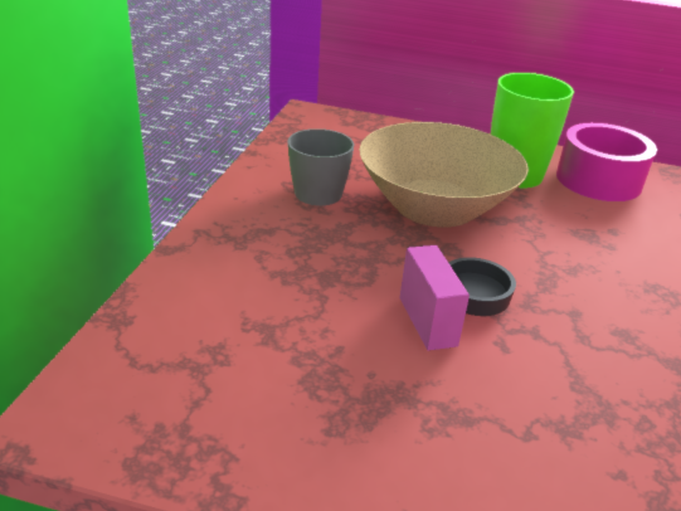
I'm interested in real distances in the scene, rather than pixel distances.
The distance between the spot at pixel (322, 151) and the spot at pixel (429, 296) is 11 inches.
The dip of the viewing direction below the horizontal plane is 33 deg.
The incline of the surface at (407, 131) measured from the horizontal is 62 deg.
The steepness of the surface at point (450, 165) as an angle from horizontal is 50 deg.
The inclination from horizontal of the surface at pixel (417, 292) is 90 deg.
